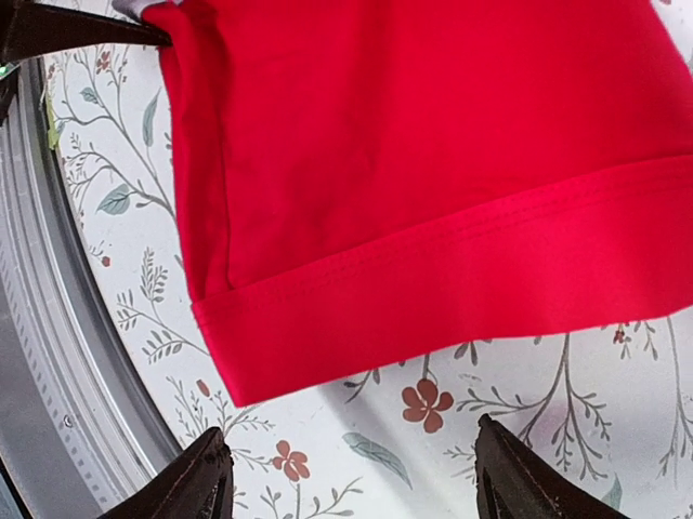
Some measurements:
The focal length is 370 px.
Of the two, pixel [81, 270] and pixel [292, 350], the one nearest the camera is pixel [292, 350].
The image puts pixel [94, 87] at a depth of 17.0cm.
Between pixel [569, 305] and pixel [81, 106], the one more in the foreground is pixel [569, 305].
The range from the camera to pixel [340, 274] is 11.2cm.
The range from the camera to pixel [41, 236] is 20.0cm.
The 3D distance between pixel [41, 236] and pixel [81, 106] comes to 9.8cm.
